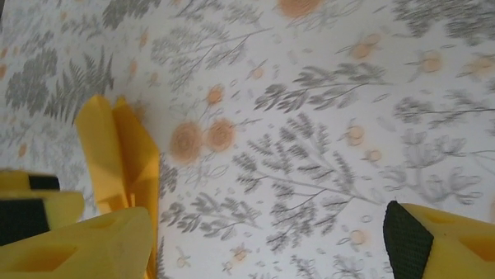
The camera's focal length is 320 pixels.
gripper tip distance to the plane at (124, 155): 285mm
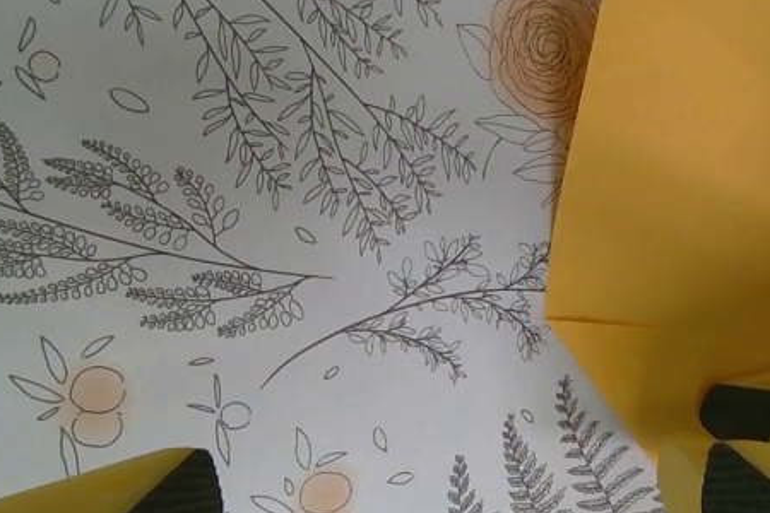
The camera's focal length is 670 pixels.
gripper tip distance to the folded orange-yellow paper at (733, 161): 123mm
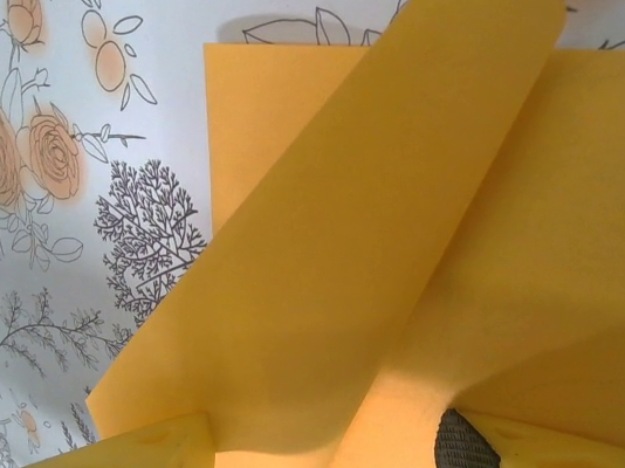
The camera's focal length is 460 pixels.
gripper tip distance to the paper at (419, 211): 49mm
